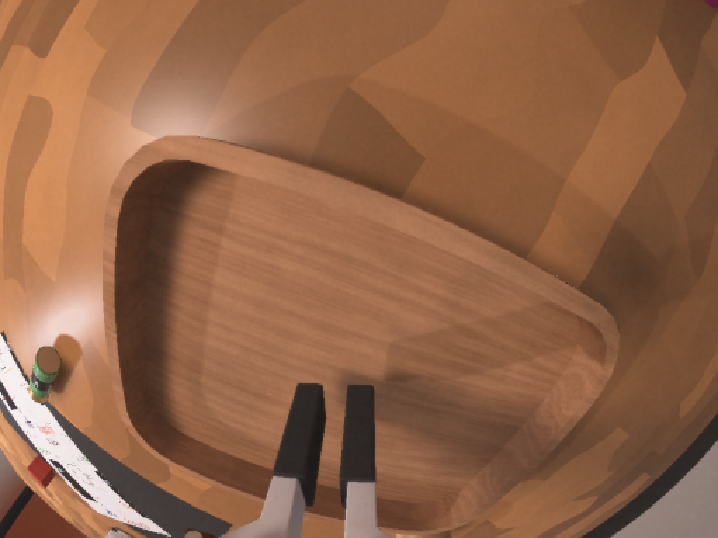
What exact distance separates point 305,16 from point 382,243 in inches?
3.39

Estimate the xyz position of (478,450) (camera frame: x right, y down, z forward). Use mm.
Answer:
(62, 91, 126)

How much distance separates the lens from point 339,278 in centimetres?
10.2

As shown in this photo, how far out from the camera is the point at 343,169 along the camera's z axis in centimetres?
9.4

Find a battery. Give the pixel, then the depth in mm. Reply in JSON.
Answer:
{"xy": [44, 374], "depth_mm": 110}

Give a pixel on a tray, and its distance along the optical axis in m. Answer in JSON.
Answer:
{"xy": [335, 315], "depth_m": 0.106}

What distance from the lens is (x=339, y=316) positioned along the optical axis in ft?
0.349

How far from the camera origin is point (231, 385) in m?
0.118

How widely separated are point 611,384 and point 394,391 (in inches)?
4.96

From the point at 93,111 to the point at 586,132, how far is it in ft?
0.672

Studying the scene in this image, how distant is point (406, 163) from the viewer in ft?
0.305

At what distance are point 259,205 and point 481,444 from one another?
14.7cm

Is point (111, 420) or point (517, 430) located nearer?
point (517, 430)

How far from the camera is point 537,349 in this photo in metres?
0.107

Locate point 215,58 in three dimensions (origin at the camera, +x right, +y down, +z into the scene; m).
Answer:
(-0.051, -0.077, 0.083)

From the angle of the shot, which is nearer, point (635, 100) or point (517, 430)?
point (635, 100)

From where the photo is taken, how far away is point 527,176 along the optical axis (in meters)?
0.091

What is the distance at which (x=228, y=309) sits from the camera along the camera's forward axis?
107mm

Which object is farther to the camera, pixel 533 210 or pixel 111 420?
pixel 111 420
